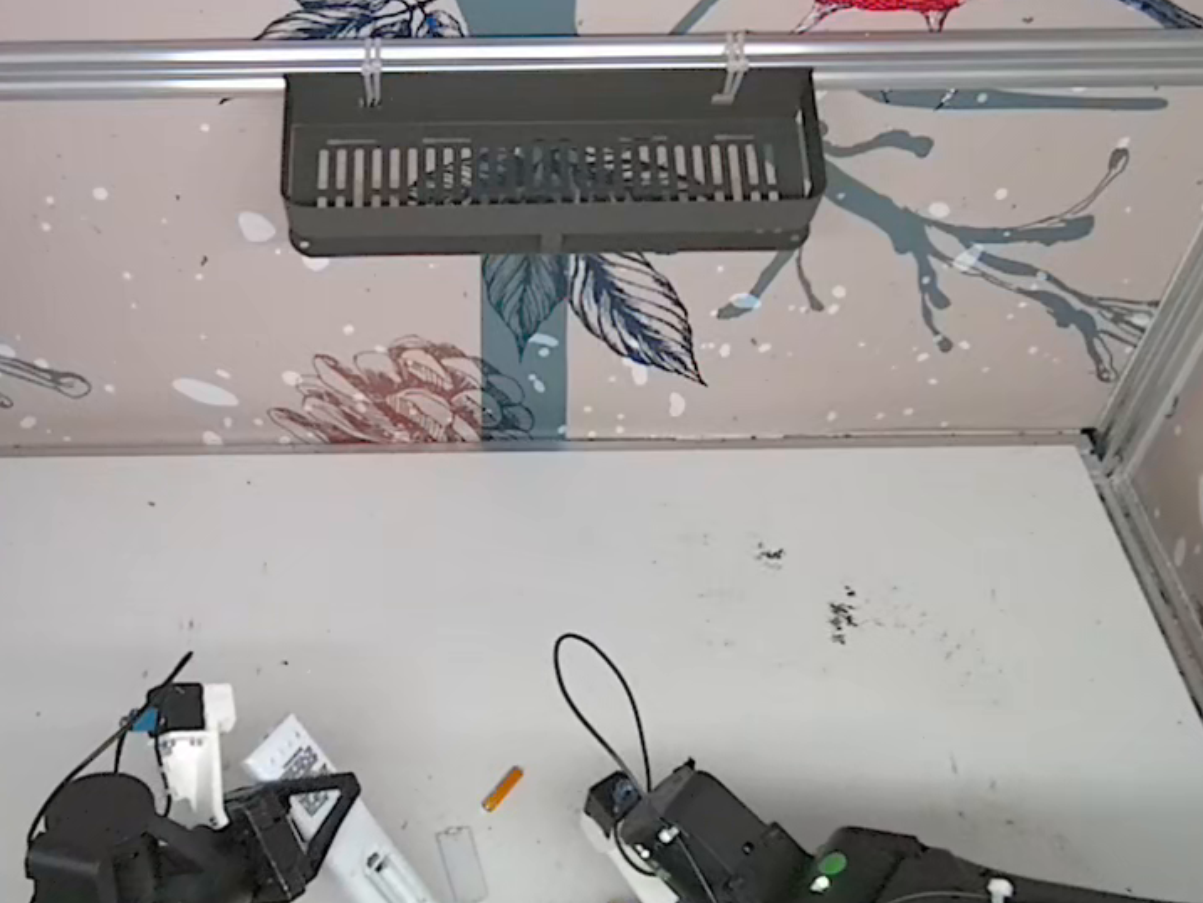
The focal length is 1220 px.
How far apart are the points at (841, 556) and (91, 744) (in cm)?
77.6
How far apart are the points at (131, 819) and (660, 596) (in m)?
0.60
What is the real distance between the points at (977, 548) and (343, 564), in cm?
60.3
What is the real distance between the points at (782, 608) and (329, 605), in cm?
41.7
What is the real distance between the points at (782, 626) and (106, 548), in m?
0.65
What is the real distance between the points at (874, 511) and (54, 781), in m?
0.85
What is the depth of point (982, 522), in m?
1.19
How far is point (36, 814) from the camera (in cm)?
62.0
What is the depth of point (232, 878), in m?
0.73
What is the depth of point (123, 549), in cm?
118.9
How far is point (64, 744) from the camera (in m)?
0.61
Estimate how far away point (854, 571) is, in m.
1.14
